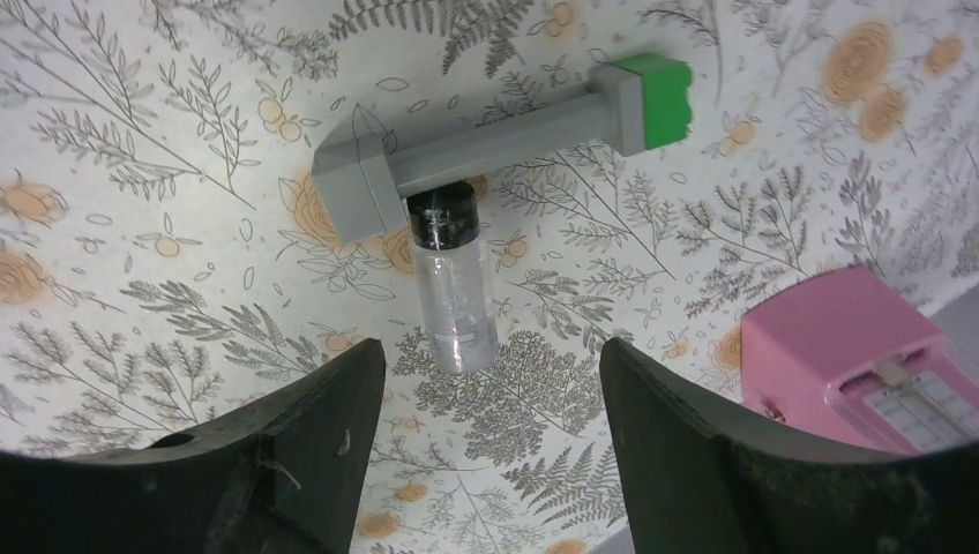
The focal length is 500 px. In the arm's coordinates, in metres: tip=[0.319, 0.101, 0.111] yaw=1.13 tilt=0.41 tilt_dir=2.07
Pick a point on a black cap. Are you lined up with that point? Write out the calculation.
Black cap: at (443, 216)
Spot straight below the gripper: (450, 239)
Gap right in the image: about -0.002 m
Gap up in the image: about 0.010 m
Image right, in the arm's axes = (cos(yaw), sin(yaw)) = (cos(1.13), sin(1.13)) = (0.427, 0.904)
Image up, in the arm's axes = (-sin(yaw), cos(yaw)) = (-0.904, 0.427)
Move = gap right * image right + gap up * image up = -0.002 * (0.427, 0.904) + 0.010 * (-0.904, 0.427) = (-0.010, 0.002) m
New position = tip + move = (0.319, 0.101) + (-0.010, 0.002) = (0.309, 0.103) m
Distance to move = sqrt((-0.010)^2 + 0.002^2) = 0.010 m
Lined up (within 0.02 m)? 0.010 < 0.02, so yes
